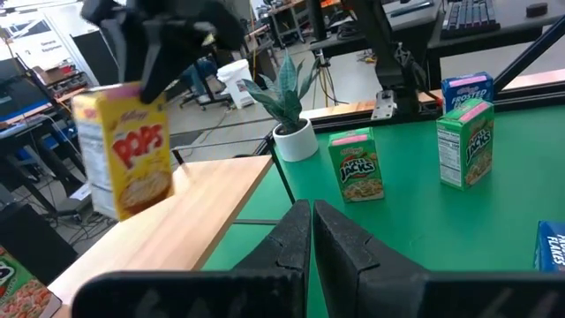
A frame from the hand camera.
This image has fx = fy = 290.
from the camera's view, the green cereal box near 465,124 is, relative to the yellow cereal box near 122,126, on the right.
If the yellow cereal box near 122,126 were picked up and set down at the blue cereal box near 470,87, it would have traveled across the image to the right.
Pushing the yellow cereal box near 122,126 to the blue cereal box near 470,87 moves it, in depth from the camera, farther
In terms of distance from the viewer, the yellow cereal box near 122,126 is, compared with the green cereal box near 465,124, closer.
